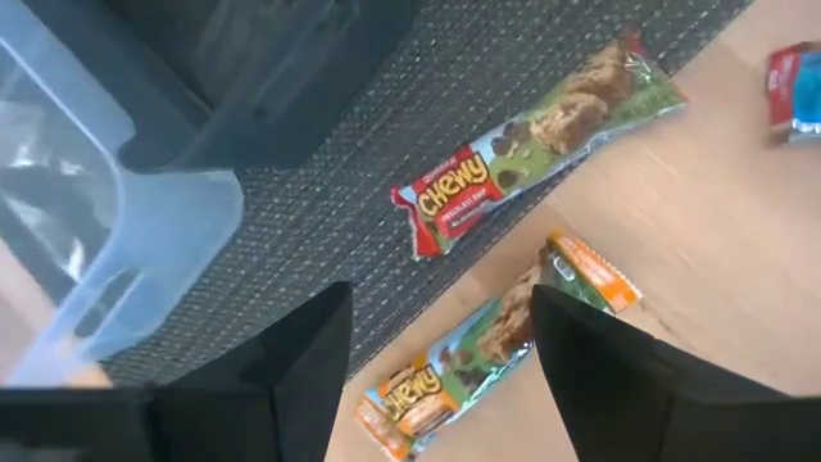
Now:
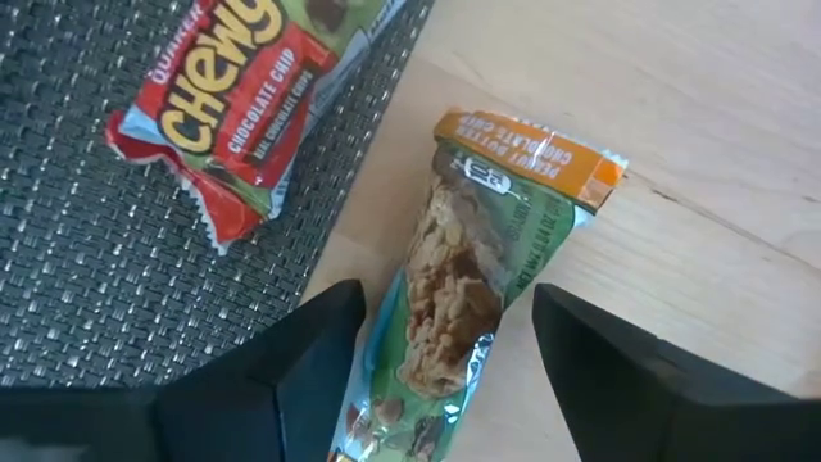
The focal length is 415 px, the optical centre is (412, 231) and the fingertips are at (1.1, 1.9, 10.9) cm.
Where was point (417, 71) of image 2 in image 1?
[543, 208]
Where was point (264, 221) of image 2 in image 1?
[440, 253]
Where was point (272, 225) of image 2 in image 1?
[443, 256]
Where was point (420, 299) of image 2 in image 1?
[504, 311]
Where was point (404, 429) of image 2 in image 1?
[466, 369]
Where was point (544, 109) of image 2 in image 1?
[605, 251]
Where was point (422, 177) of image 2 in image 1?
[530, 257]
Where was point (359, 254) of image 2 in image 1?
[475, 286]
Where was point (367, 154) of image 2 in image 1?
[501, 239]
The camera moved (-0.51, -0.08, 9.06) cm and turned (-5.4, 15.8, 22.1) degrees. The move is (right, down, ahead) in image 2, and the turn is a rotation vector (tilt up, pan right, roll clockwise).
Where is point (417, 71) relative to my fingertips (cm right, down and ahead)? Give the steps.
In image 1: (543, 208)
Lens distortion: small
With the camera's turn undone = (543, 208) rotated by (5.4, -15.8, -22.1) degrees = (403, 146)
Shift in y = 146 - 71 = 75 px
Pixels from centre = 146 - 231 = -85 px
Depth = (focal length * move down - pixels from centre * move ahead) / shift = (415 * (-0.08) - (-85) * 9.06) / 75 = (-33.2 - (-770.1)) / 75 = 736.9 / 75 = 9.8 cm
Right of the camera = (x - centre x) * depth / focal length = (417 - 412) * 9.8 / 415 = 0.1 cm
Down from the camera = (y - centre y) * depth / focal length = (71 - 231) * 9.8 / 415 = -3.8 cm
From the fingertips = (right, down, depth) - fingertips = (0.1, -3.8, 9.8) - (1.1, 1.9, 10.9) = (-1.0, -5.7, -1.1) cm
Would the fingertips close on that exact spot? no
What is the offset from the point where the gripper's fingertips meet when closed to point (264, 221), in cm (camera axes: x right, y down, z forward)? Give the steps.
In image 1: (440, 253)
Lens distortion: small
With the camera's turn undone = (440, 253) rotated by (5.4, -15.8, -22.1) degrees = (326, 224)
Shift in x = 326 - 264 = 62 px
Pixels from centre = 326 - 412 = -86 px
Depth = (focal length * move right - pixels from centre * move ahead) / shift = (415 * (-0.51) - (-86) * 9.06) / 62 = (-211.65 - (-779.16)) / 62 = 567.51 / 62 = 9.2 cm
Right of the camera = (x - centre x) * depth / focal length = (264 - 412) * 9.2 / 415 = -3.3 cm
Down from the camera = (y - centre y) * depth / focal length = (221 - 231) * 9.2 / 415 = -0.2 cm
From the fingertips = (right, down, depth) - fingertips = (-3.3, -0.2, 9.2) - (1.1, 1.9, 10.9) = (-4.4, -2.1, -1.7) cm
Would the fingertips close on that exact spot? no
